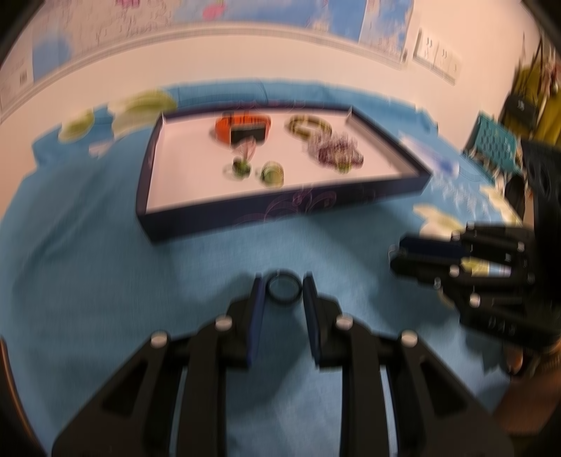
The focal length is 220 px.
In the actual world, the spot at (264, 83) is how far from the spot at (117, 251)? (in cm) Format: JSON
{"estimate_cm": 33.4}
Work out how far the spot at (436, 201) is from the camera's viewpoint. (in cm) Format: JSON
{"estimate_cm": 22.6}
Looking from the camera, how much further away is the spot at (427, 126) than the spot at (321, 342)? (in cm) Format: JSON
{"estimate_cm": 41.1}
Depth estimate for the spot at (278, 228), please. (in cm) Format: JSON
{"estimate_cm": 16.3}
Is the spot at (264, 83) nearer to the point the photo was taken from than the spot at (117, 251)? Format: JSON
{"estimate": false}
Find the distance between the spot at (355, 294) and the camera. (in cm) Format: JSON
{"estimate_cm": 13.6}
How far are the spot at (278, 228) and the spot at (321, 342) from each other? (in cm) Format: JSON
{"estimate_cm": 10.2}
